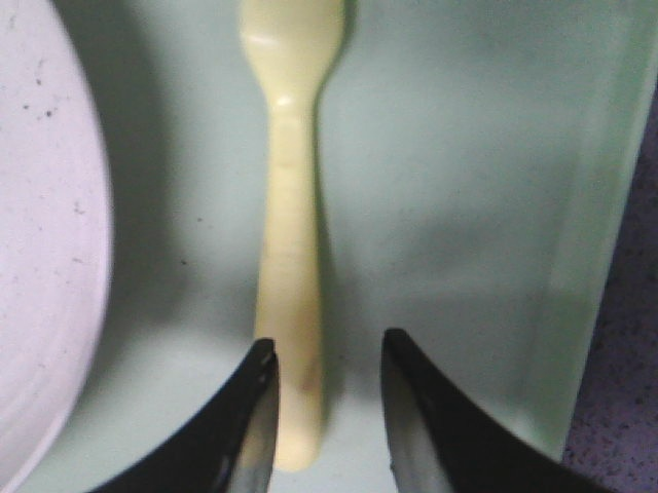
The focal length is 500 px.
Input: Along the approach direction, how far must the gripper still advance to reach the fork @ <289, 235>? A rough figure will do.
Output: 3 centimetres.
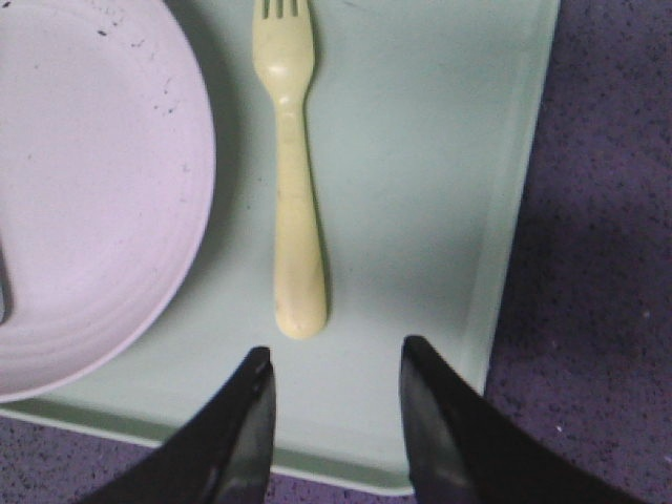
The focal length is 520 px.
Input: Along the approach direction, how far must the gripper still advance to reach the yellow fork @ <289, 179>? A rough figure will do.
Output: 12 centimetres.
